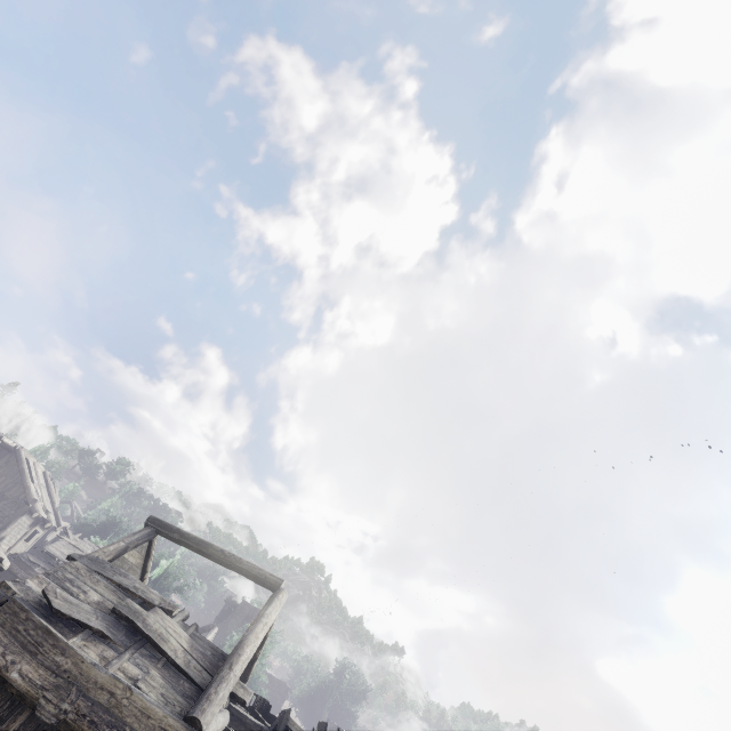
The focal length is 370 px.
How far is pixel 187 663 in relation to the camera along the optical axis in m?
7.65

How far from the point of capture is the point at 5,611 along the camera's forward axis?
22.4 feet

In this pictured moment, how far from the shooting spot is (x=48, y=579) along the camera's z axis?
7.95 m

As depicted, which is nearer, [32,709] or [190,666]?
[32,709]

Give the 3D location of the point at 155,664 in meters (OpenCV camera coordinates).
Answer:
(-4.19, 5.98, 7.31)

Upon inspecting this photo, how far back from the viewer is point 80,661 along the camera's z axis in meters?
6.59

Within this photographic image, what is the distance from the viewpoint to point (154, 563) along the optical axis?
39375 millimetres

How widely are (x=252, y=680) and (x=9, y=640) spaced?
120 ft

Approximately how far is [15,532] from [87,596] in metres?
30.5

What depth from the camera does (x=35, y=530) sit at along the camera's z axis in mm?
31078

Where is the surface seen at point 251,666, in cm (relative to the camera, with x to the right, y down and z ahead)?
(-377, 997, 1211)

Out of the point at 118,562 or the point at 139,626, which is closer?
the point at 139,626

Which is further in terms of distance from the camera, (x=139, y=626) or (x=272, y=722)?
(x=272, y=722)

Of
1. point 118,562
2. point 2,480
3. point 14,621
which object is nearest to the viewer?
point 14,621

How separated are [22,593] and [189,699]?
3967 millimetres

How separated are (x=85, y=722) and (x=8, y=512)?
32.2m

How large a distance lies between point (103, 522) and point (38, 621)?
150 feet

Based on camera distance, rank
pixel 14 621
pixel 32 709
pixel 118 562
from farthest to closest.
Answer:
pixel 118 562 → pixel 14 621 → pixel 32 709

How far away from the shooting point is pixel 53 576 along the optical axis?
8094 mm

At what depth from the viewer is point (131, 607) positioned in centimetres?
807

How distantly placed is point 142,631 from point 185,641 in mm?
1005

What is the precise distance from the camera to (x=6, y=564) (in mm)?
16094

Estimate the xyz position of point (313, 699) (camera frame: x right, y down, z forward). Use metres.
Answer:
(-6.84, 43.96, 48.09)
